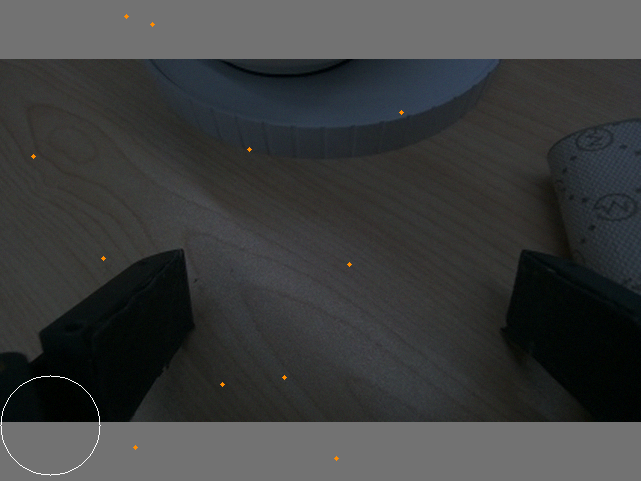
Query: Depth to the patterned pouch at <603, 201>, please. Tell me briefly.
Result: 8.9cm or so.
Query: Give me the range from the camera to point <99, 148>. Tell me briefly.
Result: Looks like 12.5cm.
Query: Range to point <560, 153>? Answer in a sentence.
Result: Point <560, 153> sits about 10.4cm away.
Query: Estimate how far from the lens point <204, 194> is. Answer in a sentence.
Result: I'd say 11.5cm.
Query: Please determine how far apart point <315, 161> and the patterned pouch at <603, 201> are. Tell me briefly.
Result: Straight line: 8.8cm.
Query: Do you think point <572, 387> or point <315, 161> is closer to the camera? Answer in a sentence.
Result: The nearer one is point <572, 387>.
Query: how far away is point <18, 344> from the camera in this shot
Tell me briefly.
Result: Looks like 9.2cm.
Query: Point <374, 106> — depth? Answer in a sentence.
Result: The depth is 11.6cm.
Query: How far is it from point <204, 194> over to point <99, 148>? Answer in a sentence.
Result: They're about 4.9cm apart.
